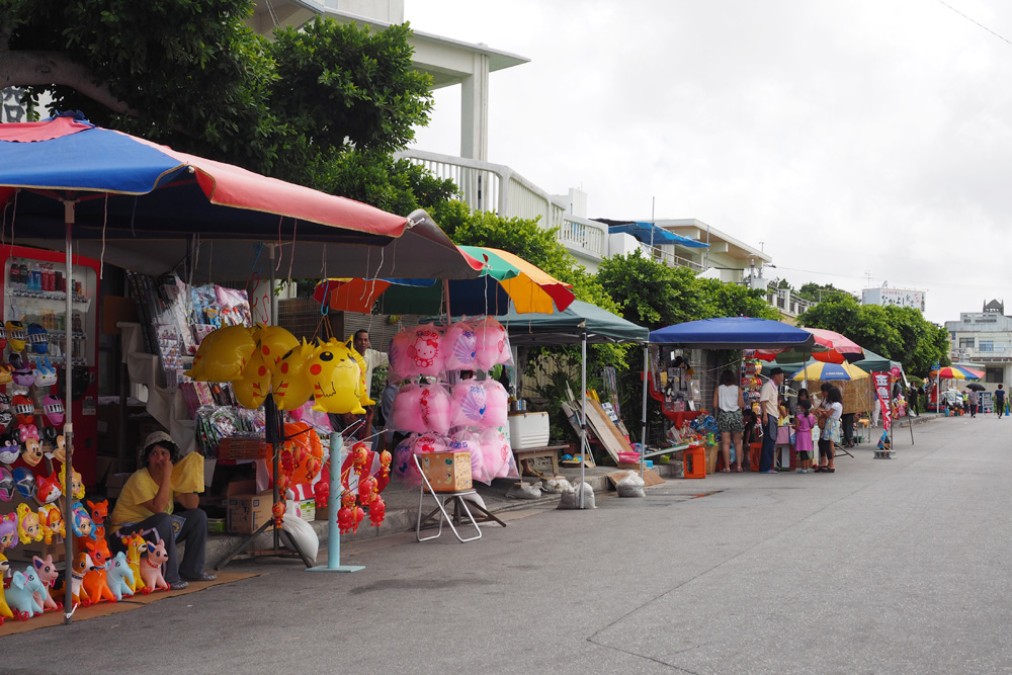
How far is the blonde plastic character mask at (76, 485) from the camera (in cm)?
671.9
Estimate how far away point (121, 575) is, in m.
6.785
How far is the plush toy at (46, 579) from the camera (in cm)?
634.8
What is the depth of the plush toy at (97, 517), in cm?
669.1
